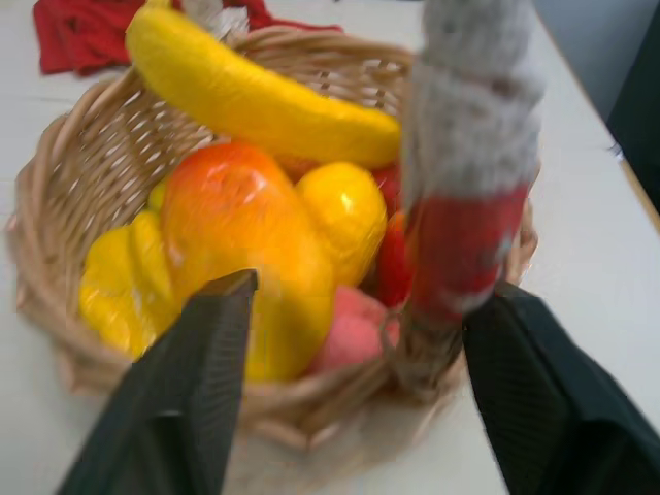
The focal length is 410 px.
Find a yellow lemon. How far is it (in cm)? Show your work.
Position in the image: (345, 207)
Opposite edges: (327, 165), (372, 264)
Size in the image = √((372 - 327)² + (264 - 165)²) = 109 px
Real size ≈ 5.3 cm
Depth = focal length × real size / size in the image = 410 × 5.3 / 109 = 19.9 cm
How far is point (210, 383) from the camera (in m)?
0.065
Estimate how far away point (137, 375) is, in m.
0.062
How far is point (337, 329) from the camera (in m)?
0.160
